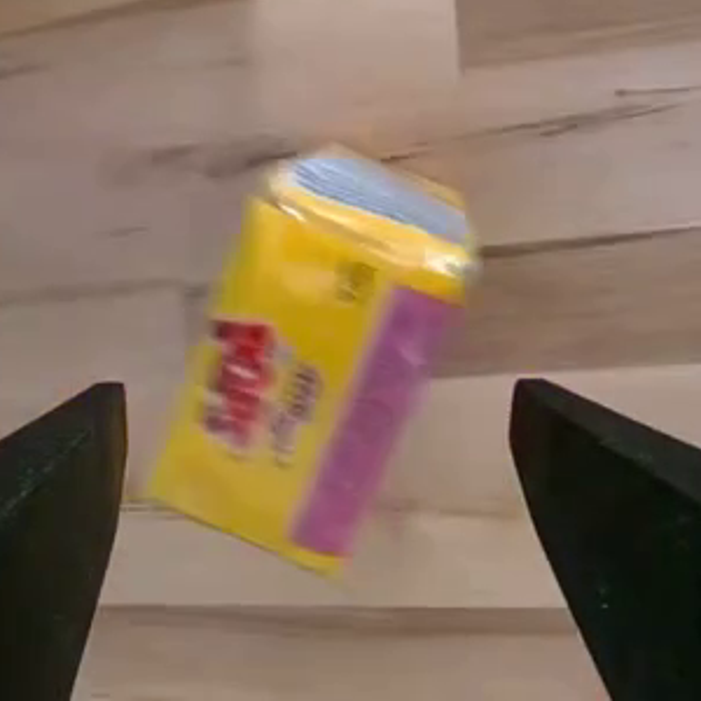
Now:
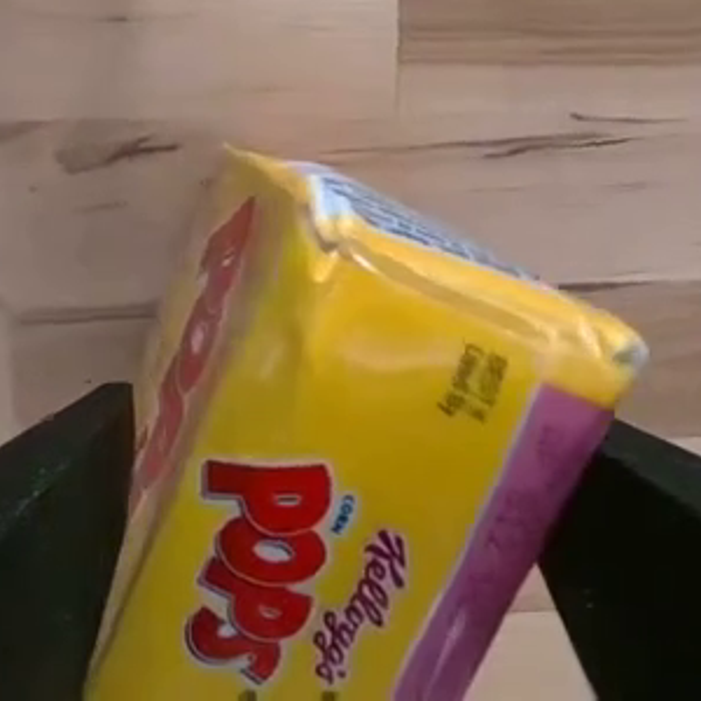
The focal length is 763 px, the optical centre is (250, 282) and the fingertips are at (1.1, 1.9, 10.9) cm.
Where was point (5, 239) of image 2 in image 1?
[173, 234]
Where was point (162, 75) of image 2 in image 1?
[275, 100]
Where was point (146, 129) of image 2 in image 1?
[267, 142]
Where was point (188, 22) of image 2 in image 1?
[292, 58]
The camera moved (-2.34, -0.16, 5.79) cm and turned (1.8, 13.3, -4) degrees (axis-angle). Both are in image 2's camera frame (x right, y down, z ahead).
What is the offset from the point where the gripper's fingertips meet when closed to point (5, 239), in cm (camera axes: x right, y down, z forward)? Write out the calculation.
In image 1: (173, 234)
Lens distortion: small
With the camera's turn undone = (173, 234) rotated by (-1.8, -13.3, 4) degrees = (-10, 244)
Parallax in x = -10 - 5 = -15 px
Pixels from centre = -10 - 250 = -260 px
Depth = (focal length * move right - pixels from centre * move ahead) / parallax = (763 * (-2.34) - (-260) * 5.79) / (-15) = (-1785.42 - (-1505.4)) / (-15) = -280.02 / (-15) = 18.7 cm
Right of the camera = (x - centre x) * depth / focal length = (5 - 250) * 18.7 / 763 = -6.0 cm
Down from the camera = (y - centre y) * depth / focal length = (239 - 282) * 18.7 / 763 = -1.1 cm
Offset = (right, down, depth) - fingertips = (-6.0, -1.1, 18.7) - (1.1, 1.9, 10.9) = (-7.1, -3.0, 7.8) cm
Would the fingertips close on that exact spot? no
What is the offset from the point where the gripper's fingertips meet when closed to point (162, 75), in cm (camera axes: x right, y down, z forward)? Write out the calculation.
In image 1: (275, 100)
Lens distortion: small
With the camera's turn undone = (275, 100) rotated by (-1.8, -13.3, 4) degrees = (109, 118)
Parallax in x = 109 - 162 = -53 px
Pixels from centre = 109 - 250 = -141 px
Depth = (focal length * move right - pixels from centre * move ahead) / parallax = (763 * (-2.34) - (-141) * 5.79) / (-53) = (-1785.42 - (-816.39)) / (-53) = -969.03 / (-53) = 18.3 cm
Right of the camera = (x - centre x) * depth / focal length = (162 - 250) * 18.3 / 763 = -2.1 cm
Down from the camera = (y - centre y) * depth / focal length = (75 - 282) * 18.3 / 763 = -5.0 cm
Offset = (right, down, depth) - fingertips = (-2.1, -5.0, 18.3) - (1.1, 1.9, 10.9) = (-3.2, -6.9, 7.4) cm
Would the fingertips close on that exact spot? no
